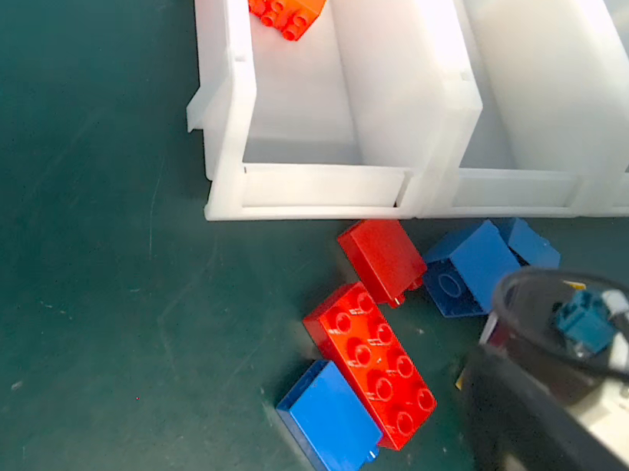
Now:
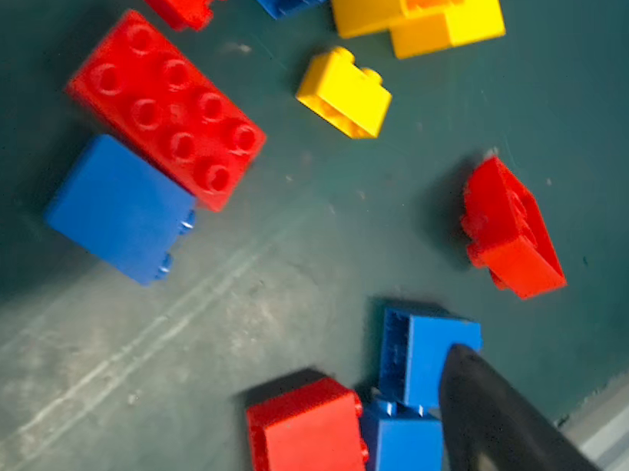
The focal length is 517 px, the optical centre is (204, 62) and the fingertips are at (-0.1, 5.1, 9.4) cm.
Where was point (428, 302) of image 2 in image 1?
out of view
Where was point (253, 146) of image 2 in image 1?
[429, 407]
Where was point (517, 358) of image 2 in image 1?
out of view
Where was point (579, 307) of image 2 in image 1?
out of view
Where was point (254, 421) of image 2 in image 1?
out of view
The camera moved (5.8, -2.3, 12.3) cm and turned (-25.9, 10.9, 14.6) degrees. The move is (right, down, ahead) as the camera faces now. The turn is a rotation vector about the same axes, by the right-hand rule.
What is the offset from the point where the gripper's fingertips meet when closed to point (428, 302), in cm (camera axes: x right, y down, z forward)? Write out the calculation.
Match in image 1: out of view, so can't triangulate
Depth: about 22.6 cm
Right of the camera: about 9.8 cm
Down from the camera: about 9.8 cm
From the fingertips = (right, down, depth) - fingertips = (9.8, 9.8, 22.6) - (-0.1, 5.1, 9.4) = (9.9, 4.7, 13.2) cm
Would closing now pinch that exact spot? no
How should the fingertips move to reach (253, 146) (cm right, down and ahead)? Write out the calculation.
Match in image 1: (429, 407)
Lens distortion: small
Without the rotation = (429, 407) rotated by (25.9, -10.9, -14.6) degrees = (334, 83)
Disparity in x = 334 - 253 = 81 px
Pixels from centre = 334 - 204 = 130 px
Depth = (focal length * move right - pixels from centre * move ahead) / disparity = (517 * 5.8 - 130 * 12.3) / 81 = (2998.6 - 1599) / 81 = 1399.6 / 81 = 17.3 cm
Right of the camera: about 1.6 cm
Down from the camera: about 2.6 cm
From the fingertips = (right, down, depth) - fingertips = (1.6, 2.6, 17.3) - (-0.1, 5.1, 9.4) = (1.7, -2.5, 7.9) cm
Would closing now pinch that exact spot? no
